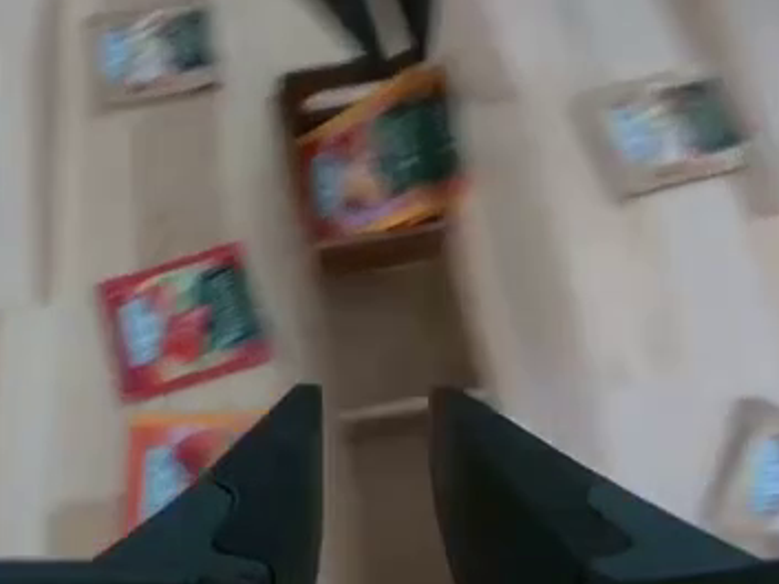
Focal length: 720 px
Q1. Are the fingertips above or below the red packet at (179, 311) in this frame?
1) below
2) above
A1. 1) below

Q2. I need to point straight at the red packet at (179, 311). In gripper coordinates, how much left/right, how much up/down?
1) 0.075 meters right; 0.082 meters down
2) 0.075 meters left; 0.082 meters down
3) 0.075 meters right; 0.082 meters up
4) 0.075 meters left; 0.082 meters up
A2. 2) 0.075 meters left; 0.082 meters down

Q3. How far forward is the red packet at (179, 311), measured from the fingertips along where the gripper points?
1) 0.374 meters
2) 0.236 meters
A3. 2) 0.236 meters

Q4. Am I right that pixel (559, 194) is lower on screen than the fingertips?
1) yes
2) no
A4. 2) no

